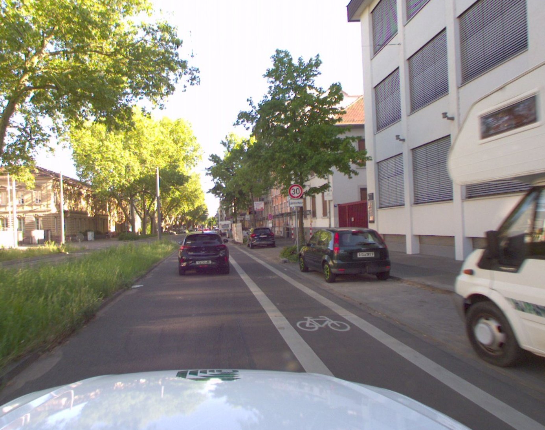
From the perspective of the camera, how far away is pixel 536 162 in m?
3.77

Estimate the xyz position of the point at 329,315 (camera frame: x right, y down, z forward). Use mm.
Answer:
(896, 1699, 6765)

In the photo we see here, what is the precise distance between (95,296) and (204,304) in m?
2.13

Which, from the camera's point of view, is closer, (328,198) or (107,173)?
(328,198)

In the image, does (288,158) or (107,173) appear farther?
(107,173)

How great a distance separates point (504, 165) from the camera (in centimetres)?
412

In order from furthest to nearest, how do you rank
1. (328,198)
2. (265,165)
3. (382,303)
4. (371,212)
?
(328,198) > (371,212) > (265,165) > (382,303)

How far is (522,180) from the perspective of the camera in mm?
4116

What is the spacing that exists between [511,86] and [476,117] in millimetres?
486

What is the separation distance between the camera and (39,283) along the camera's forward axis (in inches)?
256

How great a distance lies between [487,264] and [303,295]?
4.51 meters

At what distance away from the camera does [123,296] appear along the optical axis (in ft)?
27.1

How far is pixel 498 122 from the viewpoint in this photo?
4201 mm

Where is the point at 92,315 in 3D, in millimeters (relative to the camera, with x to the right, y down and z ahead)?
(-3132, 1720, 6083)

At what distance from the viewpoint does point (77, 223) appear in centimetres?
6489

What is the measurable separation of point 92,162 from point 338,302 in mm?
55485

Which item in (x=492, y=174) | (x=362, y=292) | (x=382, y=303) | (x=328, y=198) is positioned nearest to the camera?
(x=492, y=174)

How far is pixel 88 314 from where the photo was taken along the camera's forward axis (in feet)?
19.2

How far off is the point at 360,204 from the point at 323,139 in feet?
27.1

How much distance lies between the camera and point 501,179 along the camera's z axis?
4464 millimetres

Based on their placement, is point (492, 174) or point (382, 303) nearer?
point (492, 174)

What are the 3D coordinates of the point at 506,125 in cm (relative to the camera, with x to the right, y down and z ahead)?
(216, -84, 417)

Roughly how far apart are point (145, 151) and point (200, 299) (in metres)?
57.6
